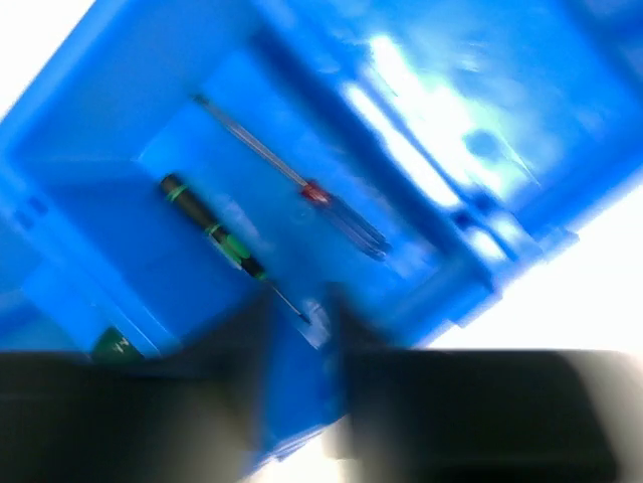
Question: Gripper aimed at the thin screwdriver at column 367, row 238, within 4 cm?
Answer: no

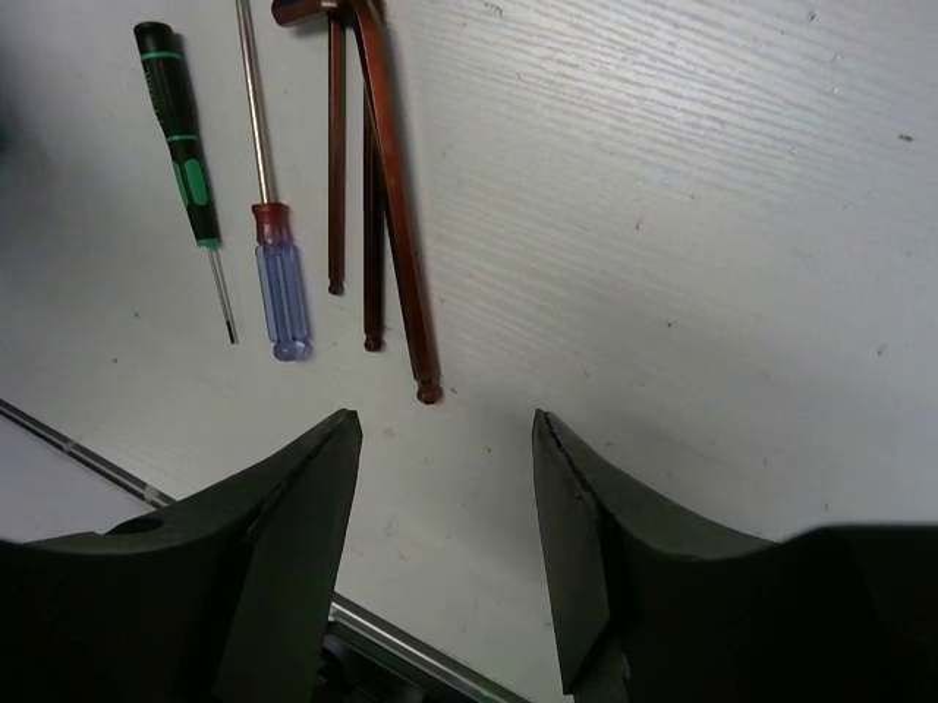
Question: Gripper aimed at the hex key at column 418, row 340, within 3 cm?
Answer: no

